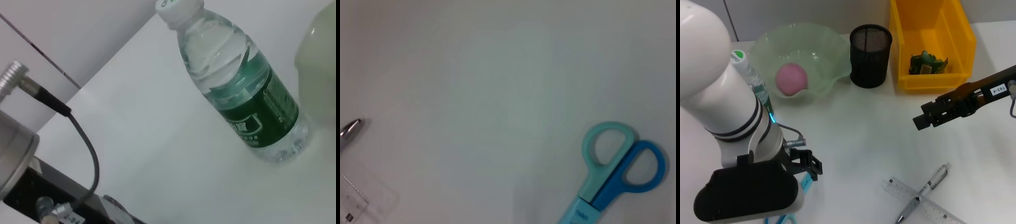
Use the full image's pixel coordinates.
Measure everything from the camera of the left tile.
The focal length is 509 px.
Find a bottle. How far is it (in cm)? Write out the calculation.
Location: (238, 86)
Edge pixels: (202, 94), (260, 50)
Size in pixels = sqrt((260 - 202)^2 + (94 - 50)^2) = 73 px
Physical size: about 5.7 cm
Distance from the camera = focal length * physical size / size in pixels = 509 * 5.7 / 73 = 39.7 cm
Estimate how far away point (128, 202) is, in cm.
55.5
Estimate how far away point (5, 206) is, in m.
0.712
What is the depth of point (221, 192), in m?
0.479
